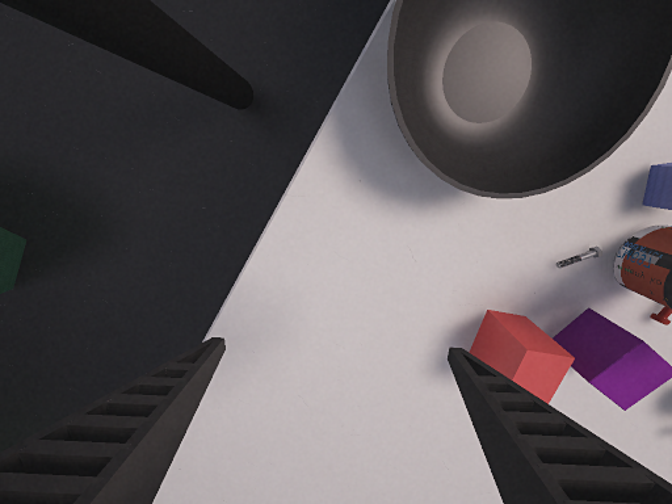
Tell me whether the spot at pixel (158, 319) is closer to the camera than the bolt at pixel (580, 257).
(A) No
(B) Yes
A
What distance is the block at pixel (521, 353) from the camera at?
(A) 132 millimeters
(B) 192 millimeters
B
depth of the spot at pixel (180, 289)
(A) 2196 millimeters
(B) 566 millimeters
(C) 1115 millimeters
C
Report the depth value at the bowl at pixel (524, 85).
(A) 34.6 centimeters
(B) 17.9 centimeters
B
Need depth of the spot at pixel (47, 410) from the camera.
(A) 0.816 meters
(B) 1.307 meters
B
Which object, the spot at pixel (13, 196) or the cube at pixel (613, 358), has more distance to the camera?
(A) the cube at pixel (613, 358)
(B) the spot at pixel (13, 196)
B
